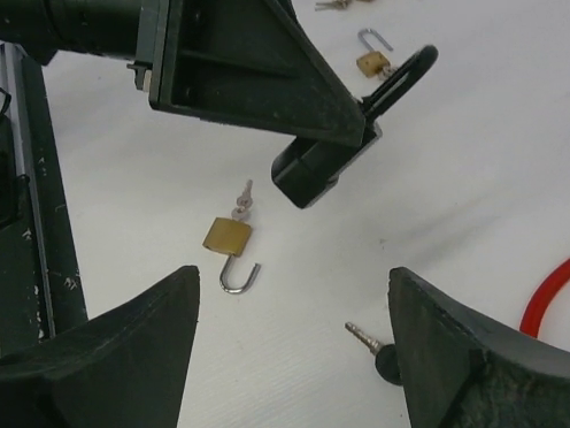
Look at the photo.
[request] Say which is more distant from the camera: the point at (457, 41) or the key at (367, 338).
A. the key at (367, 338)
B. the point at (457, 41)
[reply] B.
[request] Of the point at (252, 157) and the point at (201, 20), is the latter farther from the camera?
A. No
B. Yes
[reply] A.
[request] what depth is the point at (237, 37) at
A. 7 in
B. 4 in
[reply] A.
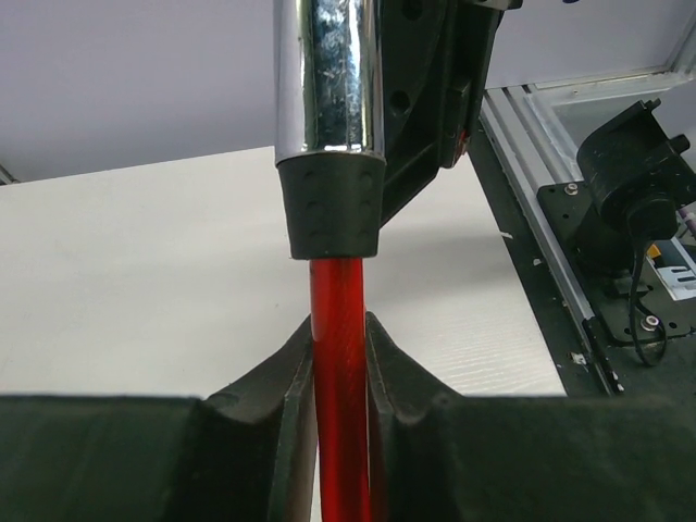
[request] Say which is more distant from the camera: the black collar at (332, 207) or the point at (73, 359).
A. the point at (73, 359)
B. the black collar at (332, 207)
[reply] A.
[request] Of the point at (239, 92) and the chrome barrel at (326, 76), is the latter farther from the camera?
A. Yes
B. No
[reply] B.
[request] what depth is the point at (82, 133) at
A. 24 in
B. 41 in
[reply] A.
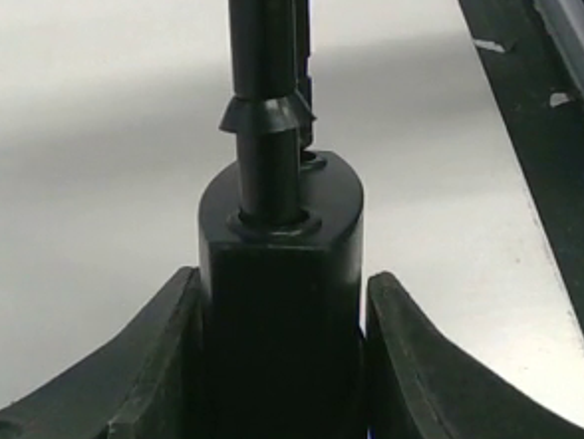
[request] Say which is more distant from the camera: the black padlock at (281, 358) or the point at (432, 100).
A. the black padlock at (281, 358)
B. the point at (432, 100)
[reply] B.
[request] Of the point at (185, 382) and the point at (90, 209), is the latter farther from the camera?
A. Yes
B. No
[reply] A.
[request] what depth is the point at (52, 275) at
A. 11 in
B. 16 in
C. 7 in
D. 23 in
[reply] A.
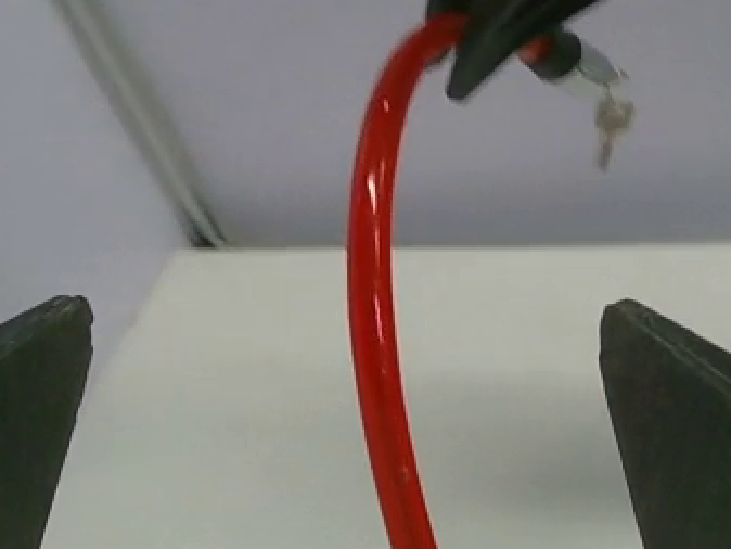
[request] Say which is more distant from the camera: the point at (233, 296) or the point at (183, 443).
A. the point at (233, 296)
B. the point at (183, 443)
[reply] A.
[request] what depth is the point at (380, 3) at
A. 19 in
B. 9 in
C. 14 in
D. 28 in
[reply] D.
